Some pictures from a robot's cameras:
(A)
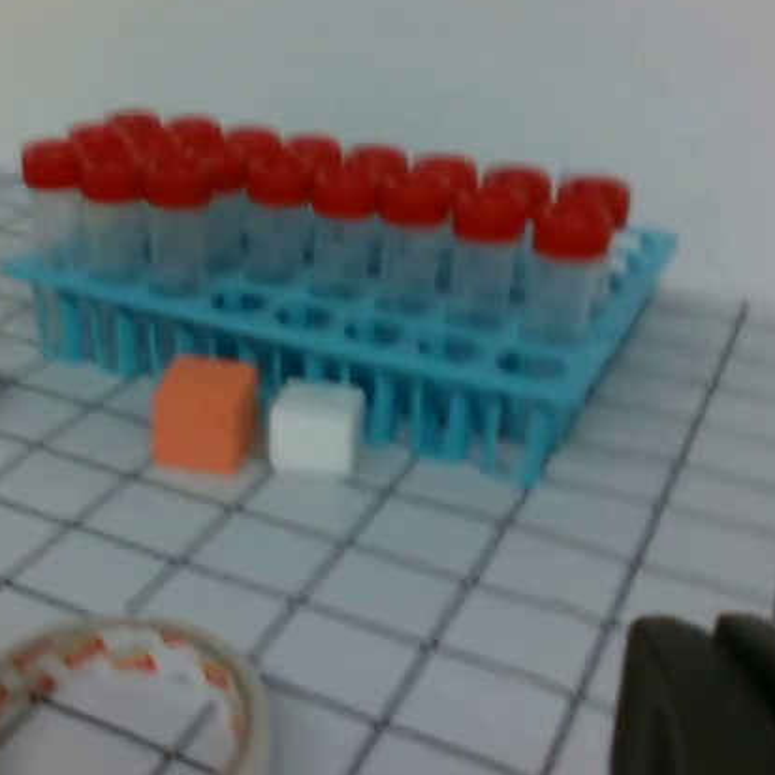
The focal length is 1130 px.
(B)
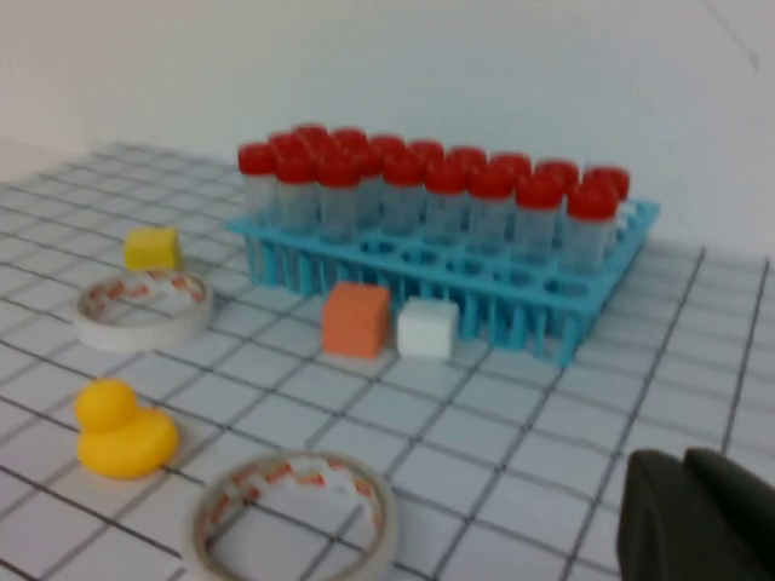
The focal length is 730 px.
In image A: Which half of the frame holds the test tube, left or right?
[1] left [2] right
1
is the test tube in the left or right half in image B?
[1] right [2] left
2
